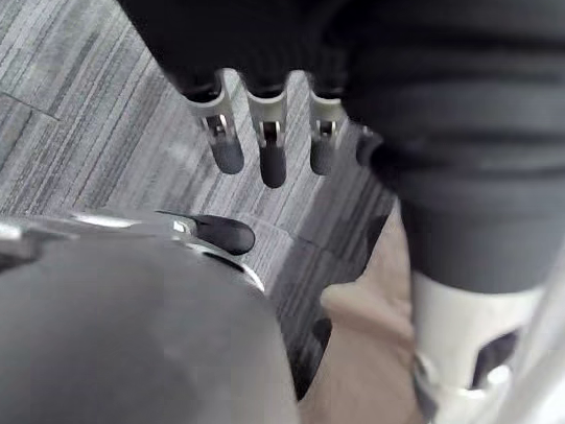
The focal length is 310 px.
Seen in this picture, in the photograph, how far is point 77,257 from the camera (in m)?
0.110

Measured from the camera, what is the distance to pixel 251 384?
9.2 centimetres

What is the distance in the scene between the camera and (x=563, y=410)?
16.3cm

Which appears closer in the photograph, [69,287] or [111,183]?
[69,287]

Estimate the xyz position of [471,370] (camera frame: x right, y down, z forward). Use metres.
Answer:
(0.042, 0.035, 0.065)

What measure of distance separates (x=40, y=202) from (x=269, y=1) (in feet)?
2.040

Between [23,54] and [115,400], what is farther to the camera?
[23,54]

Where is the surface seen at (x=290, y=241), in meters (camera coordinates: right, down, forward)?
(0.018, 0.061, 0.634)

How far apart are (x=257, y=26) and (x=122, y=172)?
0.569 m

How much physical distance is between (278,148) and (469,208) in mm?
128

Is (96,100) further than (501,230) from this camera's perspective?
Yes

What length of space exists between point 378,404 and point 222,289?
25.2 centimetres

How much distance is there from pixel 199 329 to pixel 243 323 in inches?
0.86

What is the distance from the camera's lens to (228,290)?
14.3 centimetres

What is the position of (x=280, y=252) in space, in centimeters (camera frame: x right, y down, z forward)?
(-0.3, 8.1, 62.8)

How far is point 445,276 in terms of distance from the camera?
59mm

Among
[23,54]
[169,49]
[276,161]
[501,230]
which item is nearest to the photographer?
[501,230]

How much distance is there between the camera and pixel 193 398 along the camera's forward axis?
0.256 feet

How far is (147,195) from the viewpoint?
1.889 ft

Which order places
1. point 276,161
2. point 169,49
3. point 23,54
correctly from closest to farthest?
1. point 169,49
2. point 276,161
3. point 23,54

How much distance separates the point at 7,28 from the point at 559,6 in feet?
2.435

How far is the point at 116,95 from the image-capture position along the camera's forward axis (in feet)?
1.883

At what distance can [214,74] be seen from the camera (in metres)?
0.108
